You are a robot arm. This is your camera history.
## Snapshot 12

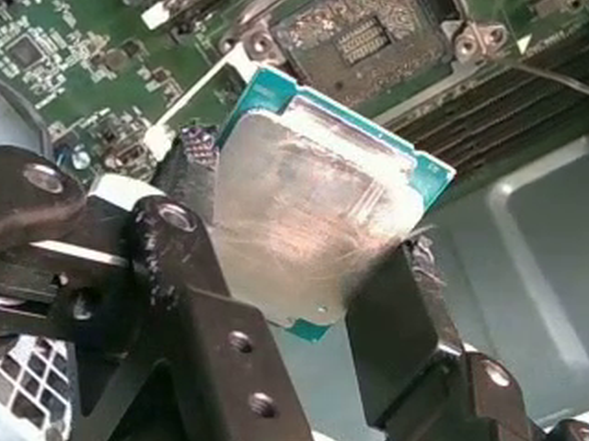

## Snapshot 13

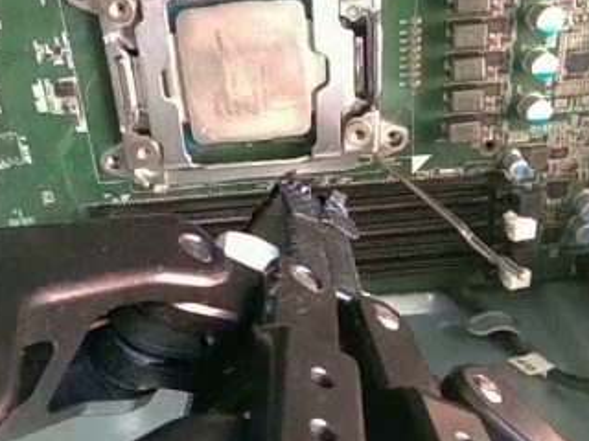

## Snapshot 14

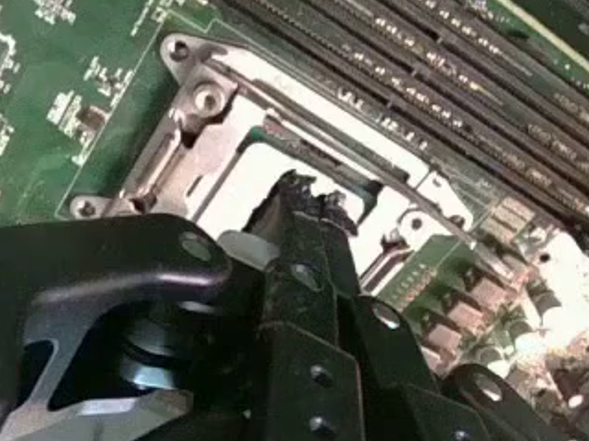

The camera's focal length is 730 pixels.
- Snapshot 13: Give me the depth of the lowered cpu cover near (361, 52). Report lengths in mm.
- 229 mm.
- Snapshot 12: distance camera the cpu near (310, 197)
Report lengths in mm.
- 144 mm.
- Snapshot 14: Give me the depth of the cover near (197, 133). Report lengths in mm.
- 199 mm.
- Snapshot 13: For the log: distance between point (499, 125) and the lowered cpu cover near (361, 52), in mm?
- 55 mm.
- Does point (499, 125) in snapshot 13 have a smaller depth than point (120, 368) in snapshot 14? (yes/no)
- No.
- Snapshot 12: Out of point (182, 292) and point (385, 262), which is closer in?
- Point (182, 292).
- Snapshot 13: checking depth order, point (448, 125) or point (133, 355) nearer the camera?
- Point (133, 355).
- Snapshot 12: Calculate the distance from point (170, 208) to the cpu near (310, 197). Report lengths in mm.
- 37 mm.
